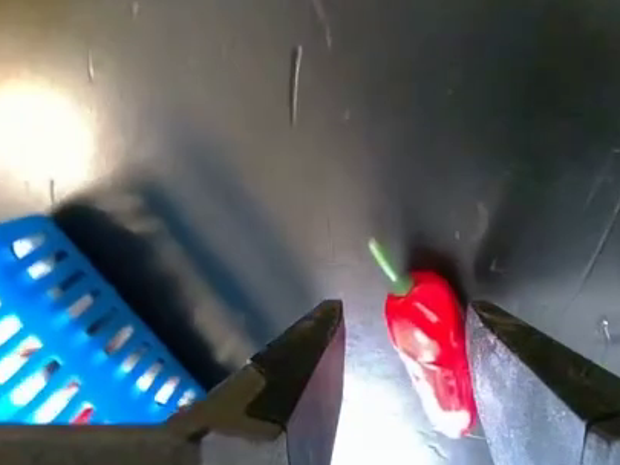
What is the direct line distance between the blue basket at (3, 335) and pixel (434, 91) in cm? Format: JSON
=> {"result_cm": 11.8}
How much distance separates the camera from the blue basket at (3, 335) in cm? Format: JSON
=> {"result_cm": 13.1}
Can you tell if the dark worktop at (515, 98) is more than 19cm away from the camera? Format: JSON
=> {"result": false}
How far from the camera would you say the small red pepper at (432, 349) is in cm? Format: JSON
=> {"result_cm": 10.5}
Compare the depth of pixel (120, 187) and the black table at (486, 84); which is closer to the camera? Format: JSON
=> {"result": "black table at (486, 84)"}
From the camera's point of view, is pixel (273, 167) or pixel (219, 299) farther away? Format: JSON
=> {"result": "pixel (219, 299)"}
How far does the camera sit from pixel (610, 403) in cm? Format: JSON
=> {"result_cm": 5.9}
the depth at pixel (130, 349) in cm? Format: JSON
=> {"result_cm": 15.0}
